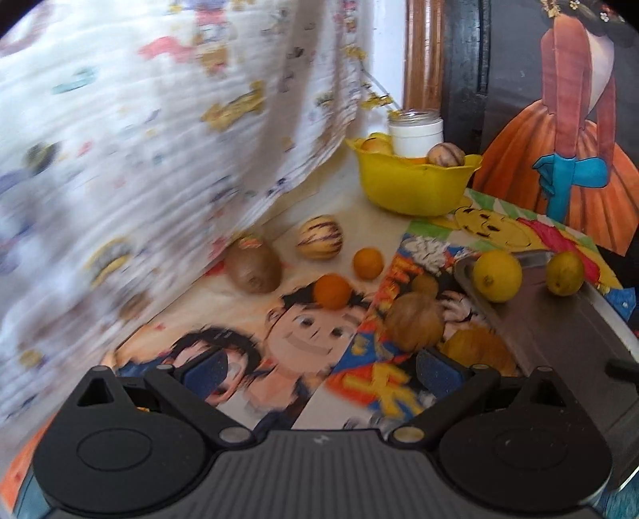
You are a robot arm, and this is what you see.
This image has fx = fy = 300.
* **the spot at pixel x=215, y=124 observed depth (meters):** 0.176
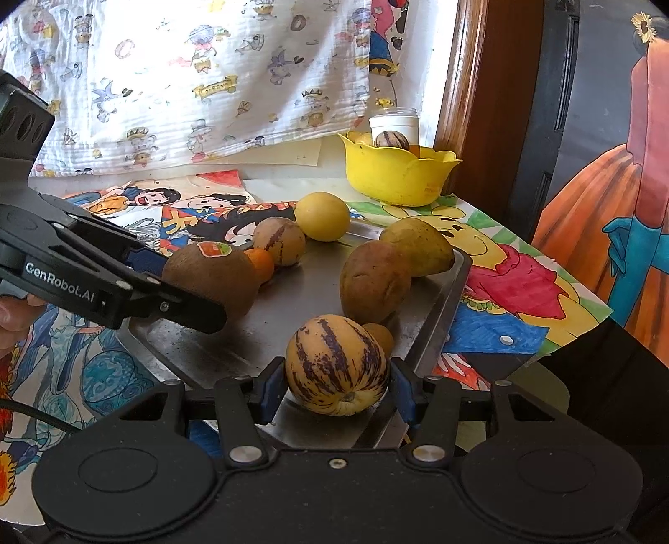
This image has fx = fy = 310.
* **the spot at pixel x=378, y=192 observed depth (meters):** 0.477
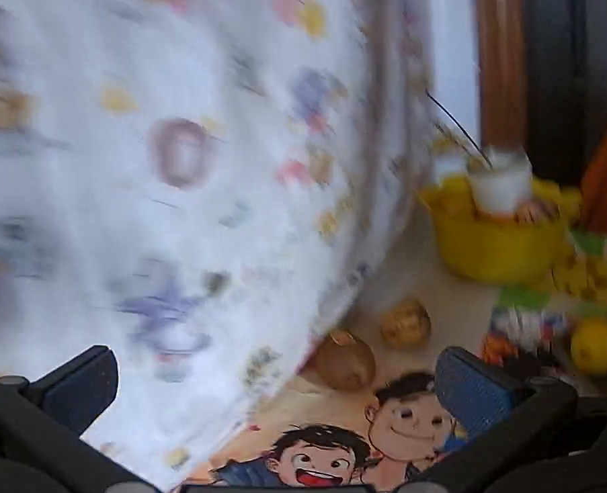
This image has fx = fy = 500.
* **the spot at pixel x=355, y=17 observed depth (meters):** 0.360
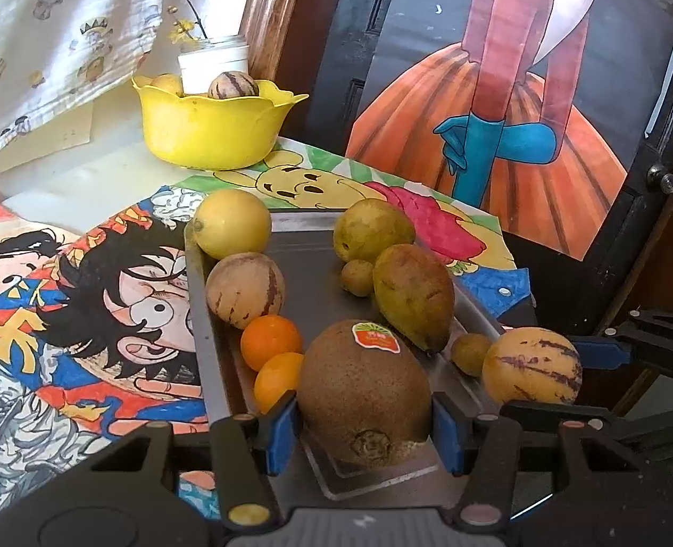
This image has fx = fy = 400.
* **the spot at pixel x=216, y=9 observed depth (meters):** 0.498
